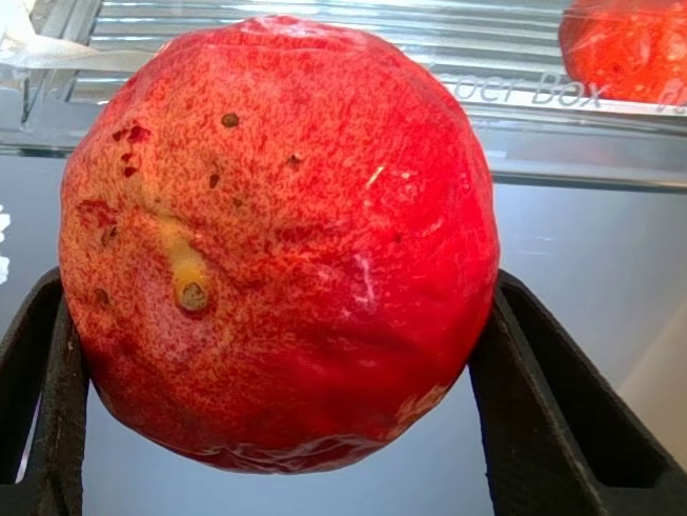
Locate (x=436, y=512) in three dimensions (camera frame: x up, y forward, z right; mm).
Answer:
(-316, 869, 111)

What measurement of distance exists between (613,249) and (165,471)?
1.662 feet

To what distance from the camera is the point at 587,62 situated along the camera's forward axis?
0.35m

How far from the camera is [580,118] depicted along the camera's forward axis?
349 mm

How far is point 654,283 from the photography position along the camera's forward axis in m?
0.64

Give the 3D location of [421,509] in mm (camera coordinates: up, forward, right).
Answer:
(-310, 862, 93)

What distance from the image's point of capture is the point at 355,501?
0.83 metres

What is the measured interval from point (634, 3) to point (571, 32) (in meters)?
0.03

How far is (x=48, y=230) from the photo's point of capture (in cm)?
50.7

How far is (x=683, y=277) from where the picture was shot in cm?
63.8

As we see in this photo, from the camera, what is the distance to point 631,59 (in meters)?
0.34

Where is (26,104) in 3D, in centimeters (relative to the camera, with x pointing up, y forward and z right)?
(7.0, 29.4, -14.3)

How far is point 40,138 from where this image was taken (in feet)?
0.95

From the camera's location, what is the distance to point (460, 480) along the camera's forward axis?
0.82 m
